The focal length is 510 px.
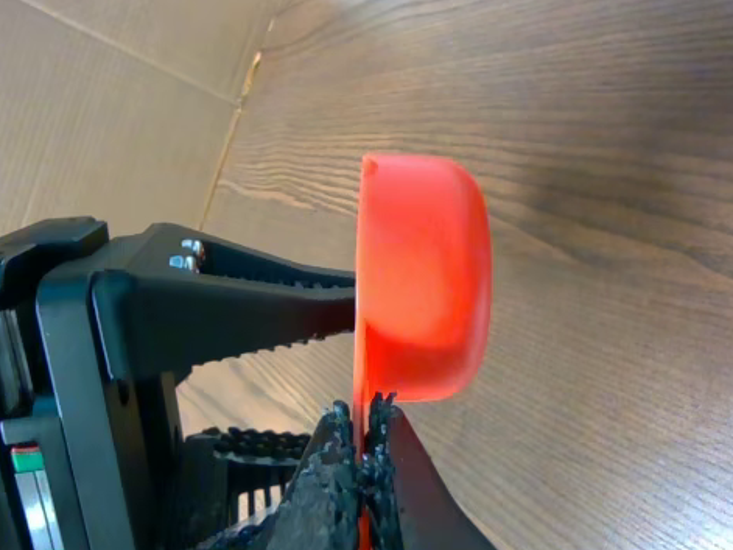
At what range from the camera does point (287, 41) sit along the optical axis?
27.14 inches

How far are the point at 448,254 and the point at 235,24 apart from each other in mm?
748

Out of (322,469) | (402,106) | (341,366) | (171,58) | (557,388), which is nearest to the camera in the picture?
(322,469)

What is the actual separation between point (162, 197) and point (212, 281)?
673 millimetres

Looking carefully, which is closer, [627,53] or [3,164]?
[627,53]

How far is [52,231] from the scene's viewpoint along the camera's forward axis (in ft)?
0.382

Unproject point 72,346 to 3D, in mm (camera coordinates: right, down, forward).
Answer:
(-54, 13, 90)

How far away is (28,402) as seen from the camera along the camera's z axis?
0.094 meters

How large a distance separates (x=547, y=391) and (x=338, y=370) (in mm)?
186

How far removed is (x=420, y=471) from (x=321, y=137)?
50.9 centimetres

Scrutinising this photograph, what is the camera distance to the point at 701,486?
8.61 inches

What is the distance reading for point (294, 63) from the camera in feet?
2.124

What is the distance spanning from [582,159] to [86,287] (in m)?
0.285

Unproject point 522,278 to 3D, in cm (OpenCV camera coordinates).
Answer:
(9.5, 0.2, 31.1)

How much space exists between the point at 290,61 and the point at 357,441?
663 millimetres

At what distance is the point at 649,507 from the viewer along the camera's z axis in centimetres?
23.1

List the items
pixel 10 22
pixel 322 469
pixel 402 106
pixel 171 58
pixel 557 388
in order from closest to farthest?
pixel 322 469, pixel 557 388, pixel 402 106, pixel 10 22, pixel 171 58

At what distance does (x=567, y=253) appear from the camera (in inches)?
11.54

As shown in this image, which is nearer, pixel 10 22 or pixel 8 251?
pixel 8 251

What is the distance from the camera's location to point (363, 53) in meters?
0.522

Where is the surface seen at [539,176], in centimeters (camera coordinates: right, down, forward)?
(10.9, -6.2, 32.1)

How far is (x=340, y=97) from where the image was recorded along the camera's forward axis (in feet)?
1.758

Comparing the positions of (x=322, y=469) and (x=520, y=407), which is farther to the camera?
(x=520, y=407)
